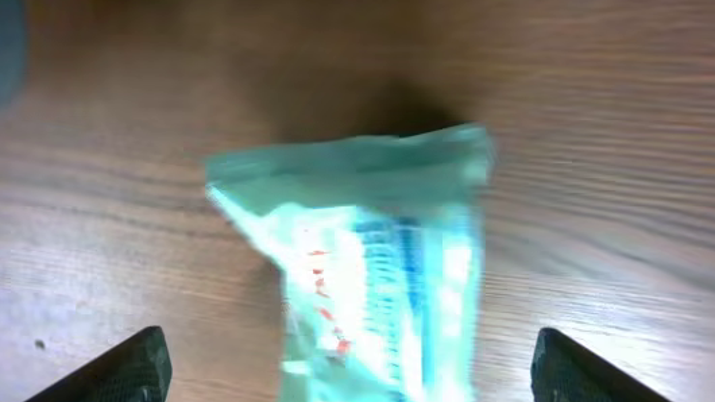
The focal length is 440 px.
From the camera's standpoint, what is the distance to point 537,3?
0.134 metres

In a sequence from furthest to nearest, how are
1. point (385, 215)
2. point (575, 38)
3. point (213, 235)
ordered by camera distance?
point (213, 235) → point (575, 38) → point (385, 215)

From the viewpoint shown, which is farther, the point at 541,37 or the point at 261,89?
the point at 261,89

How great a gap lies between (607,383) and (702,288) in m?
0.109

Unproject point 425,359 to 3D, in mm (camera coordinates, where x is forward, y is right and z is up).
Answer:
(122, 19, -44)

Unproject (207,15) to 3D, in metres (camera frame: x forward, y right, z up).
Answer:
(0.155, -0.054, 0.067)

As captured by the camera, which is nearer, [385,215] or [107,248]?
[385,215]

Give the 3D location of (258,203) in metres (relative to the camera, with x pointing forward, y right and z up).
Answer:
(0.124, -0.028, -0.001)

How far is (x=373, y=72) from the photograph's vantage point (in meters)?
0.149

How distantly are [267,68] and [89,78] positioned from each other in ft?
0.250

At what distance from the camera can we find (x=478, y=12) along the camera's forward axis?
0.138 meters

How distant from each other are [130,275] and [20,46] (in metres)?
0.103

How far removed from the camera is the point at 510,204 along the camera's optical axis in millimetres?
152

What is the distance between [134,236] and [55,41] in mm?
84

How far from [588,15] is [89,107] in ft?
0.609

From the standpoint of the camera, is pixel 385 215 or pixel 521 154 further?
pixel 521 154

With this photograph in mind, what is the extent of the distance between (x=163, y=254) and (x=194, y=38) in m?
0.090

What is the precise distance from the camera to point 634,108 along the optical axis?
0.137 metres

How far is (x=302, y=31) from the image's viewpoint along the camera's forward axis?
0.491 ft

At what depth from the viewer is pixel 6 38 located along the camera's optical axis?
163 mm

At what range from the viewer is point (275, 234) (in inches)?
4.86

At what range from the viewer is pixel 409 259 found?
0.377 ft

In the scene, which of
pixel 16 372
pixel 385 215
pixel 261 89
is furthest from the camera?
pixel 16 372
